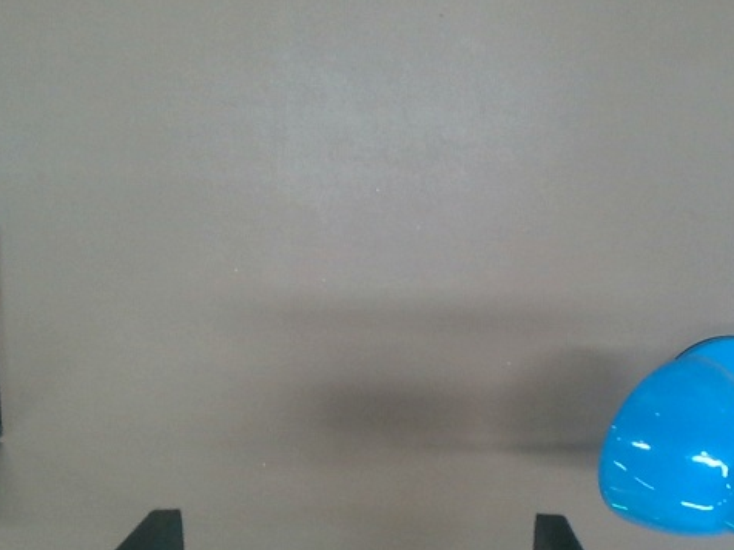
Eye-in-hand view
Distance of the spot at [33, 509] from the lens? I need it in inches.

about 23.5 inches

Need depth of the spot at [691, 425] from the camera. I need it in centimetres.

about 32.7 centimetres

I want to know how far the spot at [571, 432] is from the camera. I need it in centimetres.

about 56.2 centimetres

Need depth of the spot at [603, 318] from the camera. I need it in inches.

about 21.6 inches

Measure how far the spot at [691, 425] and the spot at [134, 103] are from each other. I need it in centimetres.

about 50.7 centimetres

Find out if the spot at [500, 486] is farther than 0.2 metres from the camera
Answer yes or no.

yes

